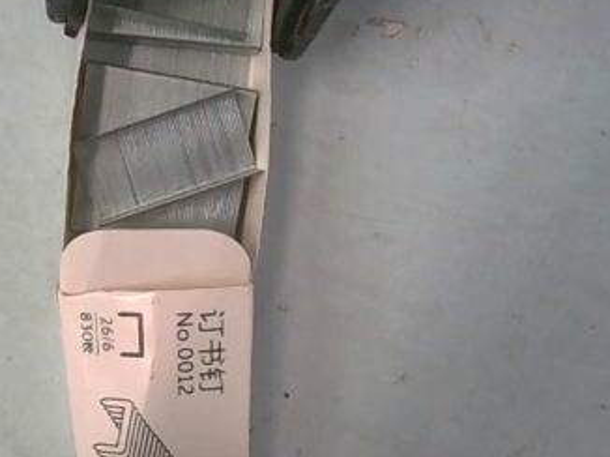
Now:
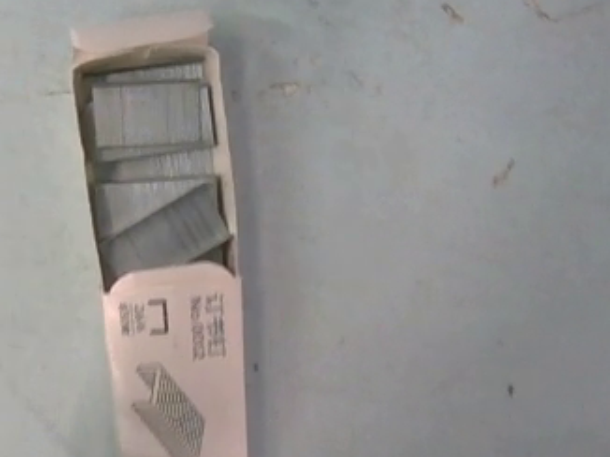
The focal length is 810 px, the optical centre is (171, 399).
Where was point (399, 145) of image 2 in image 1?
[524, 128]
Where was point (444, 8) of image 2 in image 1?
out of view
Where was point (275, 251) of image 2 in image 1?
[332, 246]
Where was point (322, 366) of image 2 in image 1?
[372, 404]
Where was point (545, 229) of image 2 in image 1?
out of view
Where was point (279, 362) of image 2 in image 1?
[317, 392]
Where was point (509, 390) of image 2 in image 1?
out of view
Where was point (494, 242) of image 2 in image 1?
out of view
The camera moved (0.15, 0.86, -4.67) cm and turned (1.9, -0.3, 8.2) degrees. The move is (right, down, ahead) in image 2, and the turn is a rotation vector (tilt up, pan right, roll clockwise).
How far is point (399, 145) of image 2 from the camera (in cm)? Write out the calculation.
In image 1: (524, 128)
Lens distortion: small
Corrected for the turn = (524, 128) rotated by (-1.9, 0.3, -8.2) degrees = (485, 110)
Disparity in x = 485 − 399 = 86 px
Pixels from centre = 485 − 171 = 314 px
Depth = (focal length × move right − pixels from centre × move ahead) / disparity = (810 × 0.15 − 314 × (-4.67)) / 86 = (121.5 − (-1466.38)) / 86 = 1587.88 / 86 = 18.5 cm
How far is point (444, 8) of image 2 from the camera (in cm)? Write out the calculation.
In image 1: out of view, so can't triangulate
Depth by eye ≈ 17.3 cm
